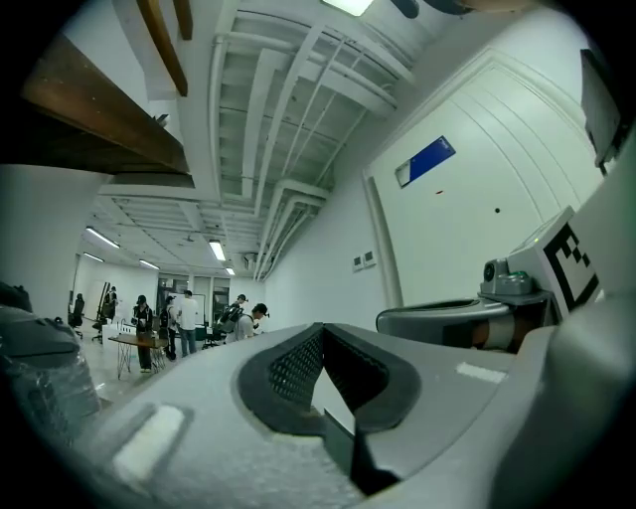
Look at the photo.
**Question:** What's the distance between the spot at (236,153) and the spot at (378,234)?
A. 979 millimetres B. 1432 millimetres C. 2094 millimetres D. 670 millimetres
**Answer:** B

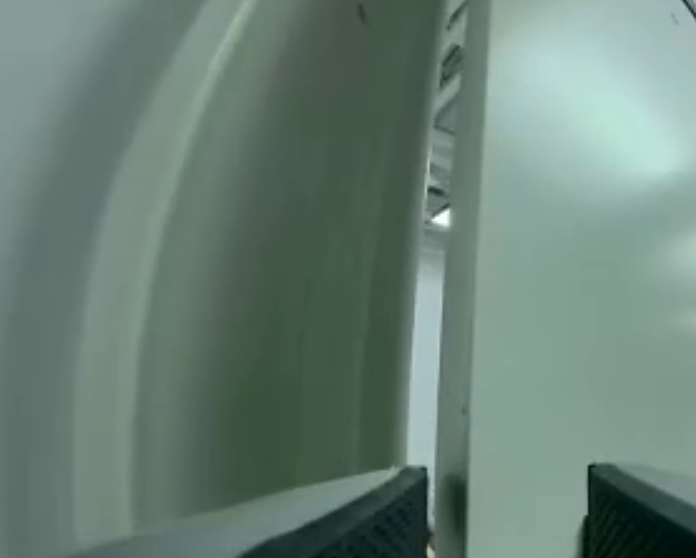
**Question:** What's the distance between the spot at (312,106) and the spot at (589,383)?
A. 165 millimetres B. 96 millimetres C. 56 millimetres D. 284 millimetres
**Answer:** A

